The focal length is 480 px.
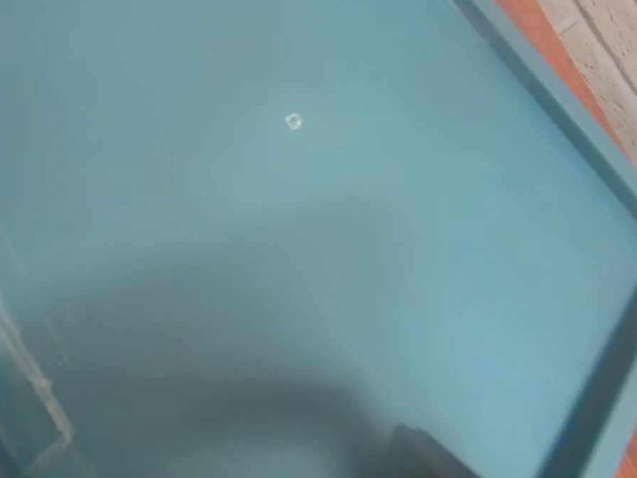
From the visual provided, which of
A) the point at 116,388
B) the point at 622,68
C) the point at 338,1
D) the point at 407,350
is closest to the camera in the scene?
the point at 116,388

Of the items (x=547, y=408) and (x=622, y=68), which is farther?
(x=622, y=68)

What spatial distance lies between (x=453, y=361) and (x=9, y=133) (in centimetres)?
11.0

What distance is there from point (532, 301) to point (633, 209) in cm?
5.6

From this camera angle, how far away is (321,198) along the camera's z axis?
122mm

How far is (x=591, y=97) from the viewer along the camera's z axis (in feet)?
2.097

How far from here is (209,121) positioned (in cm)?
11.1

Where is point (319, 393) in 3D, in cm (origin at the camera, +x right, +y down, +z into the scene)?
(-0.2, 2.9, 10.6)

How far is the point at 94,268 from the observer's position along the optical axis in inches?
3.42

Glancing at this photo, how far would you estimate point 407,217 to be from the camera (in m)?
0.134

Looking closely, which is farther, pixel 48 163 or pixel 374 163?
pixel 374 163

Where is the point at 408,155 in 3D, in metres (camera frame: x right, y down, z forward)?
(0.022, -0.022, 0.141)

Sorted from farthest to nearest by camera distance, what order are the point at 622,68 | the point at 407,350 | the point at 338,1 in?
the point at 622,68 → the point at 338,1 → the point at 407,350

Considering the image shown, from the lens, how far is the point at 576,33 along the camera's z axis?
0.664 meters

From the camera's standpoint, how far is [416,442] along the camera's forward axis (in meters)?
0.108

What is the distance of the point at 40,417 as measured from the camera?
2.75 inches

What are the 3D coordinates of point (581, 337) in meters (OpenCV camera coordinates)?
(0.063, 0.022, 0.154)

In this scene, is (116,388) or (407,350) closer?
(116,388)

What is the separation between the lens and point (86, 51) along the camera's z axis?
98 millimetres

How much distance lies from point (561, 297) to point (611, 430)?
30 millimetres

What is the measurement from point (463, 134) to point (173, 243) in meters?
0.095

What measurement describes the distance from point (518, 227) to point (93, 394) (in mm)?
121

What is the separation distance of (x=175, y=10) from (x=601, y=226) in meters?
0.138
